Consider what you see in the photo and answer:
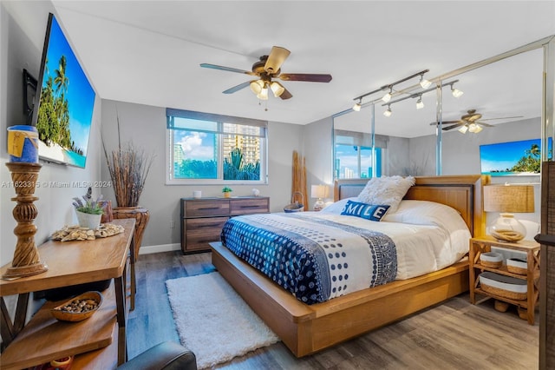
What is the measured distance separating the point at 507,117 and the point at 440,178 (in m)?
0.84

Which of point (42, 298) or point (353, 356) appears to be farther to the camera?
point (353, 356)

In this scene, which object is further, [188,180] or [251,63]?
[188,180]

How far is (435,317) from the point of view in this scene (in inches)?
83.0

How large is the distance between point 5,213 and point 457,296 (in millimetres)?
3470

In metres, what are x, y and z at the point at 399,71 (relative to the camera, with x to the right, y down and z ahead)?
(1.40, -1.30, 2.85)

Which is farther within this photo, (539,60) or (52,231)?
(539,60)

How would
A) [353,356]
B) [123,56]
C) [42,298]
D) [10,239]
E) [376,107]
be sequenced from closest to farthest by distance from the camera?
[10,239] → [42,298] → [353,356] → [123,56] → [376,107]

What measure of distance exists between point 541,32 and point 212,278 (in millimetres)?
3938

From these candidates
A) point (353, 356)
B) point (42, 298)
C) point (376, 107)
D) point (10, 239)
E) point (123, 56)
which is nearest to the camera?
point (10, 239)

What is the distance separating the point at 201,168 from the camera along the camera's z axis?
4645mm

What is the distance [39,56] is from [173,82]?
175 cm

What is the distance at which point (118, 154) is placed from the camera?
382cm

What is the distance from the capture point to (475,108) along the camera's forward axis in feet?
9.29

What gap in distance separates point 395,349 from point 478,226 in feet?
5.53

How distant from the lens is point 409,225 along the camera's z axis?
248cm

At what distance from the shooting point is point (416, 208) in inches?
110

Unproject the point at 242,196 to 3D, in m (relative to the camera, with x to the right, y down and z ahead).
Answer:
(-0.68, 0.23, 4.78)

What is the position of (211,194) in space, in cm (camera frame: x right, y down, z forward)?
(-124, 17, 464)

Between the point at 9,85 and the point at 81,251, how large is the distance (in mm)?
868

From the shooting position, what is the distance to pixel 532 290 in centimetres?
201

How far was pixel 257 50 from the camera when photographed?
2.43 m

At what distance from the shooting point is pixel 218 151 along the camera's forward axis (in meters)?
4.76
